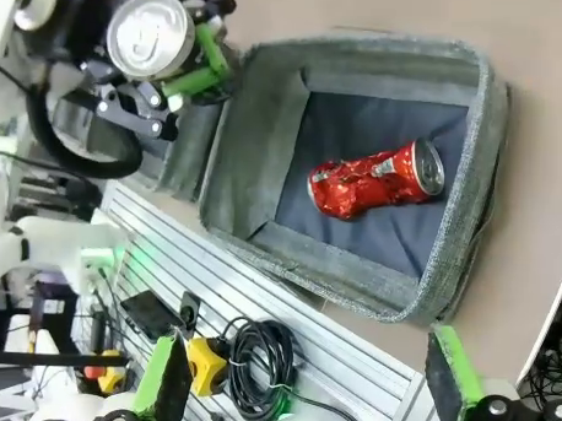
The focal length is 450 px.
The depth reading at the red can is 416 millimetres.
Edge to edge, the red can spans 47 millimetres.
